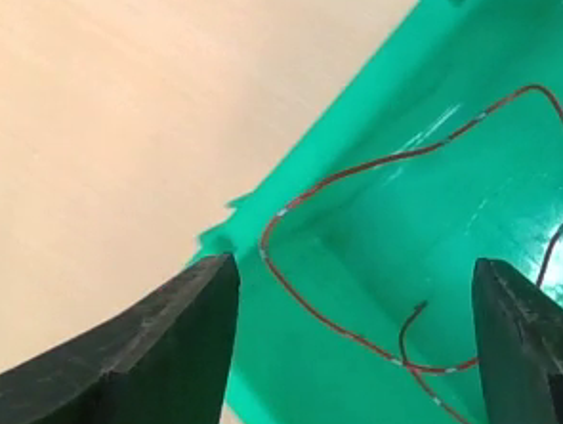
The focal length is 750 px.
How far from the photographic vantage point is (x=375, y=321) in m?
0.261

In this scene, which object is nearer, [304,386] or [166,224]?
[304,386]

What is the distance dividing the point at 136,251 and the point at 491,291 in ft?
0.716

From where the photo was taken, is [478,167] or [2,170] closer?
[478,167]

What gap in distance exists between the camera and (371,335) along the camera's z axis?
10.07 inches

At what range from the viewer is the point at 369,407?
0.765 ft

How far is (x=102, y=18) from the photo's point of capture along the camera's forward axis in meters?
0.298

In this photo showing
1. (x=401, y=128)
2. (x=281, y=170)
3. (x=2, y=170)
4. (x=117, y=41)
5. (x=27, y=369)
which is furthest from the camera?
(x=2, y=170)

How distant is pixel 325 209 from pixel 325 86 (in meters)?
0.043

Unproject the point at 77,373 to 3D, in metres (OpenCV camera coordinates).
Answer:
(-0.024, 0.019, 0.092)

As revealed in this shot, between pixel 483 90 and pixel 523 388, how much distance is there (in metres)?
0.147

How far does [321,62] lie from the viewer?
256mm

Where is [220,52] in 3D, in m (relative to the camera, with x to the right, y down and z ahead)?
(-0.021, -0.058, 0.275)

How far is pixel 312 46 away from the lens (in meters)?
0.256

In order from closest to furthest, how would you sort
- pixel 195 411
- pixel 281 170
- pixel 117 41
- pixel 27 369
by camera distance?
1. pixel 27 369
2. pixel 195 411
3. pixel 281 170
4. pixel 117 41

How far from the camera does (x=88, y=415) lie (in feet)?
0.270

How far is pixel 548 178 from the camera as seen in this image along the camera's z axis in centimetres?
22.6

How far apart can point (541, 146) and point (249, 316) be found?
4.06 inches

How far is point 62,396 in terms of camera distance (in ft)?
0.278

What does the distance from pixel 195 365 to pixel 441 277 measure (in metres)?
0.145

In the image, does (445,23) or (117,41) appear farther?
(117,41)

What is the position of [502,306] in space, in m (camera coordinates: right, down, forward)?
(0.034, 0.015, 0.113)
